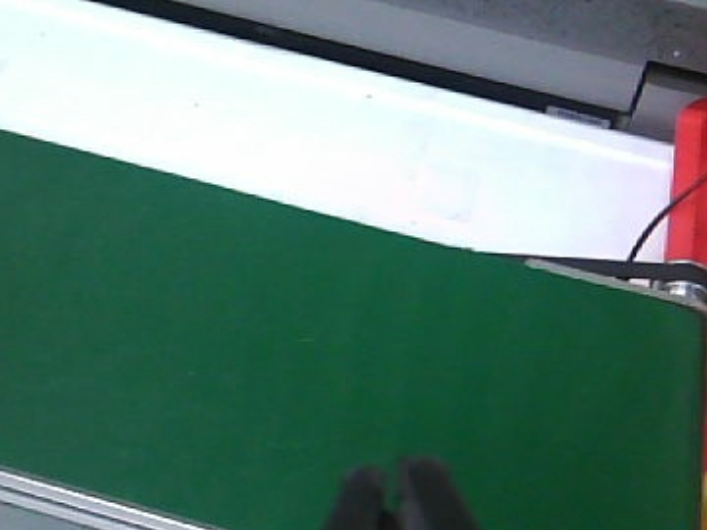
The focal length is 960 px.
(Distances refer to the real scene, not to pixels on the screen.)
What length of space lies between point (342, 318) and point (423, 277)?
1.54 inches

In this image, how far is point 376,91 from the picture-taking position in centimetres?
57.3

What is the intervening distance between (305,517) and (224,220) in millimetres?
134

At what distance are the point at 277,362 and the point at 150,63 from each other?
0.28 m

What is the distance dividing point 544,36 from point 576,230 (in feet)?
0.36

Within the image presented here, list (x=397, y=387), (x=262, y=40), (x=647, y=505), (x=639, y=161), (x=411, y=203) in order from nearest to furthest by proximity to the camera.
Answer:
1. (x=647, y=505)
2. (x=397, y=387)
3. (x=411, y=203)
4. (x=639, y=161)
5. (x=262, y=40)

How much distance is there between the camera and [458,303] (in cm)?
37.6

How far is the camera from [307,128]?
546 millimetres

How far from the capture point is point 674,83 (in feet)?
1.76

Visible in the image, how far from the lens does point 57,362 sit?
345 millimetres

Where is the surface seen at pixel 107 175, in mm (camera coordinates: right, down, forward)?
(-102, -37, 407)

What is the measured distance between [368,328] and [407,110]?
0.753 ft

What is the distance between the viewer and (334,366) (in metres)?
0.35

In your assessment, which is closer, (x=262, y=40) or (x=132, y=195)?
(x=132, y=195)

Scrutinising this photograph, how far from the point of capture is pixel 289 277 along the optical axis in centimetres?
37.8

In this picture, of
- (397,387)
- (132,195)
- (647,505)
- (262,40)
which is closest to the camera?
(647,505)

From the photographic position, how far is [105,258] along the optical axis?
1.239 ft

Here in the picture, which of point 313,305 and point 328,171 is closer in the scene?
point 313,305

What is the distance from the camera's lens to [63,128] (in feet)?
1.75

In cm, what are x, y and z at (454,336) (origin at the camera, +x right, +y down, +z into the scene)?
(3.8, 2.7, 36.5)

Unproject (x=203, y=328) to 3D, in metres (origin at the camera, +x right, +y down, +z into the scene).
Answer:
(-0.055, 0.024, 0.359)

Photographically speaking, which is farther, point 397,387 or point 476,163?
point 476,163

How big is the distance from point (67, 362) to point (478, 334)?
150mm
